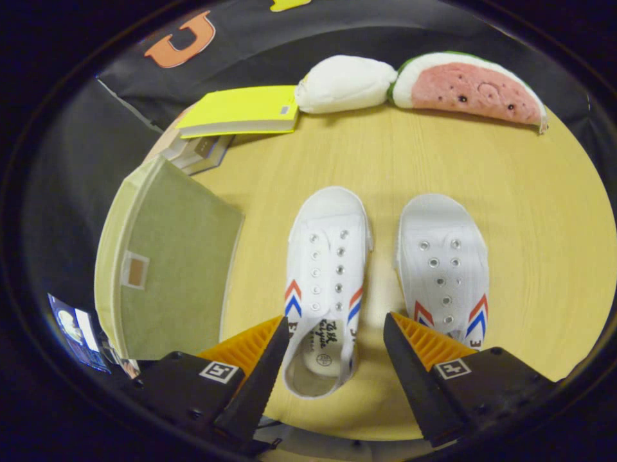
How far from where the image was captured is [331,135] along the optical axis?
325 millimetres

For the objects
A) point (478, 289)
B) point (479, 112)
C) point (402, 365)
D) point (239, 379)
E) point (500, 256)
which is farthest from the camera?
point (479, 112)

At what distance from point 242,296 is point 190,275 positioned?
0.081 metres

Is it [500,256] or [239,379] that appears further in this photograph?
[500,256]

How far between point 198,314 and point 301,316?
15.1 centimetres

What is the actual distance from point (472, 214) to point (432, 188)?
0.063 meters

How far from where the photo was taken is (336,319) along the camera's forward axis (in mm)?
159

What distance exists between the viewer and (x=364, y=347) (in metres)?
0.174

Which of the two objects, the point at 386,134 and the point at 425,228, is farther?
the point at 386,134

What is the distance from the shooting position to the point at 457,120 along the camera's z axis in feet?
0.785

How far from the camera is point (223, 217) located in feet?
0.903

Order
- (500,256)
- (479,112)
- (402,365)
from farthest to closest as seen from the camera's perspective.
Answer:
1. (479,112)
2. (500,256)
3. (402,365)

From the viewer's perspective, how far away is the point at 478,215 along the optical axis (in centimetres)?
17.7

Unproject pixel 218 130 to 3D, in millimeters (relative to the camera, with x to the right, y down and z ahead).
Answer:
(-187, -227, 336)

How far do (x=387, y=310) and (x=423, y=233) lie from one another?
96 mm

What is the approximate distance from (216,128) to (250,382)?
1.435 feet

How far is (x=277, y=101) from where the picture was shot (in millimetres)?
345

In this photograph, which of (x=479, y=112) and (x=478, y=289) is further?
(x=479, y=112)

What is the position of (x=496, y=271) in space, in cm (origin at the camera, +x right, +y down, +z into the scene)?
(19.3, 4.8, 14.4)

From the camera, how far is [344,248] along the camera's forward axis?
18.2cm

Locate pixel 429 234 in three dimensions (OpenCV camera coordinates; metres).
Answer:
(0.104, 0.003, 0.157)

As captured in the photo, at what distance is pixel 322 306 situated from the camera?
16.7 cm

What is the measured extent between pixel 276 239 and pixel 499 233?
281 mm
